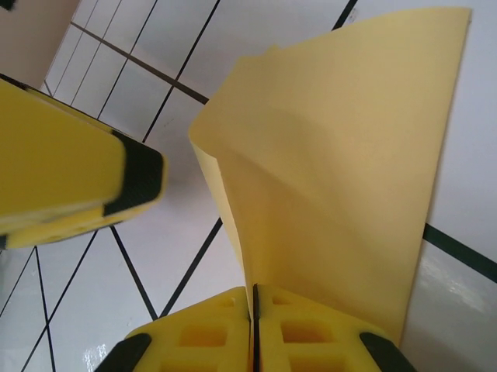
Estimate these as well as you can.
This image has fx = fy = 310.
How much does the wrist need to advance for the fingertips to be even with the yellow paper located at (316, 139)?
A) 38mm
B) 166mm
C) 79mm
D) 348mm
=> A
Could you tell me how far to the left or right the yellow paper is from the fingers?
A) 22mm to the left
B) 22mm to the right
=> B
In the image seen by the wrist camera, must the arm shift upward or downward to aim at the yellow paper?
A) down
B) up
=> B
